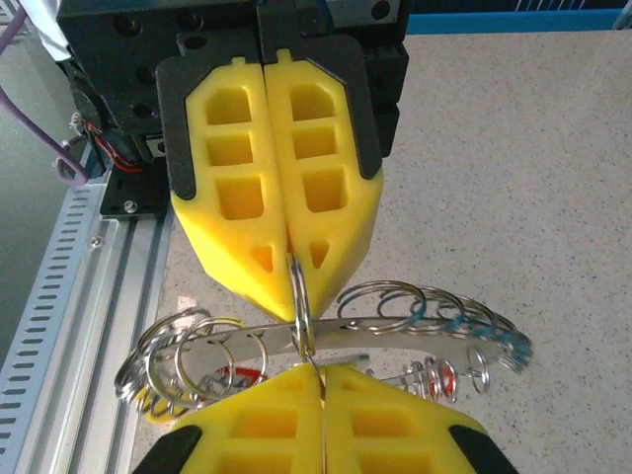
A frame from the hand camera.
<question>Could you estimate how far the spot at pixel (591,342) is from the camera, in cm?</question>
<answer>approximately 35.2 cm</answer>
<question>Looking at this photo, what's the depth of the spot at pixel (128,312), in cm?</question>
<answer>approximately 36.7 cm</answer>
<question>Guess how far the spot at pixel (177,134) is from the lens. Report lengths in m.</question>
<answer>approximately 0.092 m</answer>
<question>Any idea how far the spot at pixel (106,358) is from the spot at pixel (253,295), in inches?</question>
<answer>approximately 12.6 in</answer>
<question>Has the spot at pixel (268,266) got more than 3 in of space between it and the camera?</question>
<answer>yes</answer>
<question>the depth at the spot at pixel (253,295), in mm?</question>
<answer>approximately 92 mm</answer>
